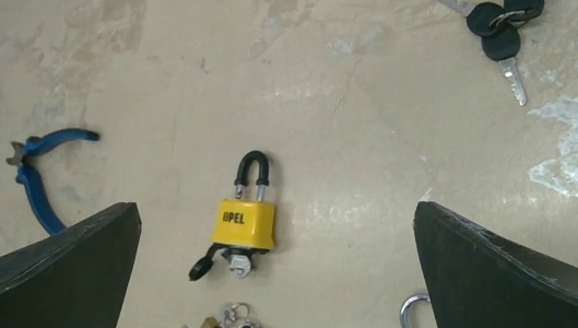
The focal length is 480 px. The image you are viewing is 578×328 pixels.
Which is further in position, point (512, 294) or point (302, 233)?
point (302, 233)

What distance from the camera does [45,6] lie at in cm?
58.6

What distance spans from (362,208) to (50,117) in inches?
15.83

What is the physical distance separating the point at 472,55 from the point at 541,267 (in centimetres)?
24.6

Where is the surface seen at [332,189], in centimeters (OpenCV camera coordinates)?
(3.2, 1.8, 35.3)

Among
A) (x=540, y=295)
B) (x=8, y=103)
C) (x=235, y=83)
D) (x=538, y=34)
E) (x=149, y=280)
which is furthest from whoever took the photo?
(x=8, y=103)

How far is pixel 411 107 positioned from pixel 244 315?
0.20 metres

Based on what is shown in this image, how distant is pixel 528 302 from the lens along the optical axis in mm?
82

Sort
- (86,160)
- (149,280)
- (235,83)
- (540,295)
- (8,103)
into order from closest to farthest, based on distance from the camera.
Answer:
(540,295), (235,83), (149,280), (86,160), (8,103)

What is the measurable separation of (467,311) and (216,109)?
337 millimetres

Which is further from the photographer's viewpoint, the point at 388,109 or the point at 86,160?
the point at 86,160

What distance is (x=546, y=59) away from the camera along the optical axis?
0.29 metres

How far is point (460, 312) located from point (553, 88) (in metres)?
0.22

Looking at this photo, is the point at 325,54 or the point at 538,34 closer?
the point at 538,34

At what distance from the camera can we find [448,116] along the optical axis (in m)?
0.32

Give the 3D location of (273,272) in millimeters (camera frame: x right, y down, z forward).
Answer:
(-12, 83, 372)

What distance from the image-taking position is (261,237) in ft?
1.16

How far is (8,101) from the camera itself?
60.5 cm

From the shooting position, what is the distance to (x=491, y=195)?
0.30 m

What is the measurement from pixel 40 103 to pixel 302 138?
37.0cm

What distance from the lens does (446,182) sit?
312 mm

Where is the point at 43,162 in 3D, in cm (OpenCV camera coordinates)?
(-28.7, -0.2, 54.7)

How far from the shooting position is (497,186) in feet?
0.97
